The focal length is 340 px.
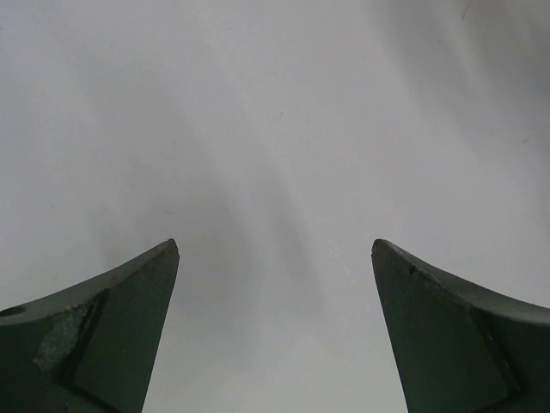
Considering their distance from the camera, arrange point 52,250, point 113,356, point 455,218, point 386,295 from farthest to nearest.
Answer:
point 455,218 → point 52,250 → point 386,295 → point 113,356

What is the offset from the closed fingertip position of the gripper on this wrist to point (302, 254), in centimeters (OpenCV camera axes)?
(2.2, 1.8, 12.1)

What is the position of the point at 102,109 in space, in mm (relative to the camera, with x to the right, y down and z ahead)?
(-137, -78, 261)

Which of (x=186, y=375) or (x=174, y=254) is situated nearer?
(x=174, y=254)

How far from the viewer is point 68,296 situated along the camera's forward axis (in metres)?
0.09

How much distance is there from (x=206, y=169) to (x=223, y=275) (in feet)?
0.28

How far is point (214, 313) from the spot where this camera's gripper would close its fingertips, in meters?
0.13

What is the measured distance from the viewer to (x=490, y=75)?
32.7 centimetres

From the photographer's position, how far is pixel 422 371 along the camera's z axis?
0.10m

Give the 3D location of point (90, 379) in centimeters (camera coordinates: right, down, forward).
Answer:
(-4.6, 4.2, 8.2)

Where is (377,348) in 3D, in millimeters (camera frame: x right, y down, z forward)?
(81, 112, 270)

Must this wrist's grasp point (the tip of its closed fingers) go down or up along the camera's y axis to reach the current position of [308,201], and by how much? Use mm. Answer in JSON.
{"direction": "up", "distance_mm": 24}

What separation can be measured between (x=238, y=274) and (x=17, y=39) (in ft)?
0.82

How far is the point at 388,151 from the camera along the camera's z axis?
0.974 feet

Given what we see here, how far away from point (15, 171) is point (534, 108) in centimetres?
46.2

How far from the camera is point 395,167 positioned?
295 mm

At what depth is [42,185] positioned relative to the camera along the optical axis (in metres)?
0.25

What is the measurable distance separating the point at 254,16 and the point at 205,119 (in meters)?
0.11

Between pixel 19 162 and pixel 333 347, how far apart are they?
0.28 m

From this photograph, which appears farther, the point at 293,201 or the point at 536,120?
the point at 536,120

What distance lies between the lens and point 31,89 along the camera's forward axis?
254 millimetres

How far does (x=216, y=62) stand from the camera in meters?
0.28

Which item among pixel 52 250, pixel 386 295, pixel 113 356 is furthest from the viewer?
pixel 52 250

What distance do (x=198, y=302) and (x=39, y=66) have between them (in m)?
0.22

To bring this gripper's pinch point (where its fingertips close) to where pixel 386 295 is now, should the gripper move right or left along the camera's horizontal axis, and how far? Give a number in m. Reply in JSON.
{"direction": "right", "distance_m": 0.045}

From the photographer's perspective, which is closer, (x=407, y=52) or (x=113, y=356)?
(x=113, y=356)

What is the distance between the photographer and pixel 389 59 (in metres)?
0.31
